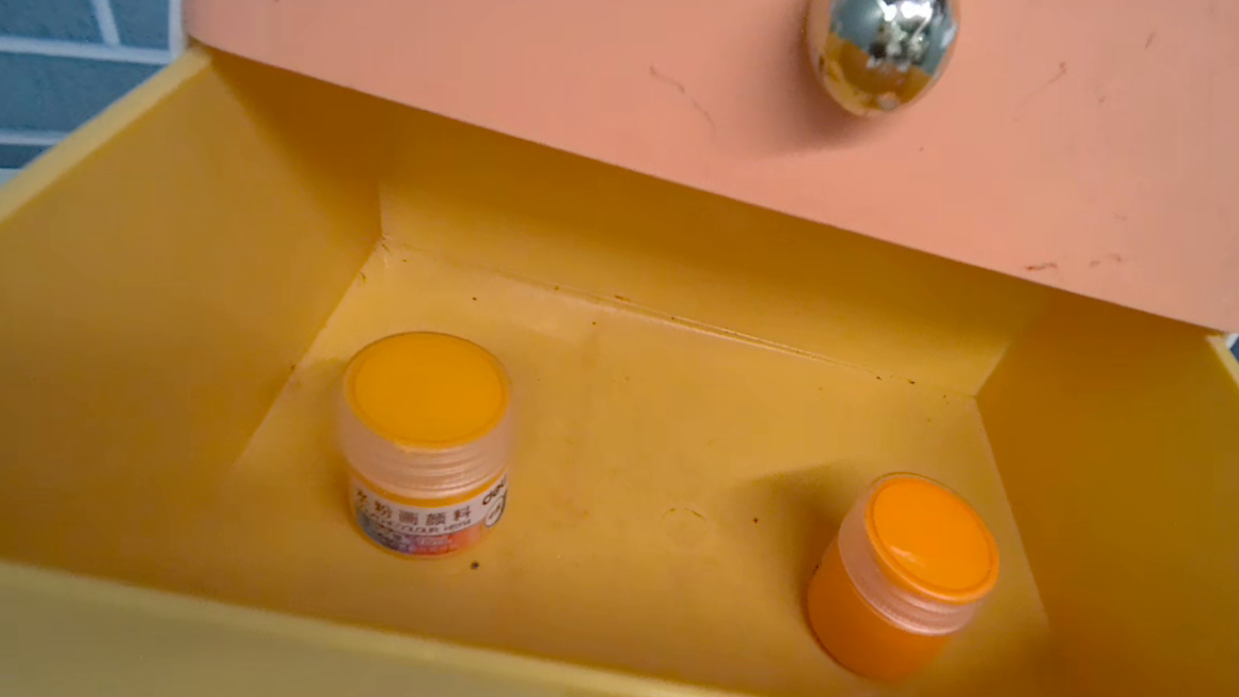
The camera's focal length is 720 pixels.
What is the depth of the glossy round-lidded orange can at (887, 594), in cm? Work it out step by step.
True size ~ 4.3 cm
Edge pixels: (837, 661), (961, 498)
Size in pixels = sqrt((961 - 837)**2 + (661 - 498)**2) = 205 px
Depth = focal length * true size / size in pixels = 720 * 4.3 / 205 = 15.1 cm
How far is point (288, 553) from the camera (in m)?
0.146
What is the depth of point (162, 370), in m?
0.129
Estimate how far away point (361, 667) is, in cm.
7.1
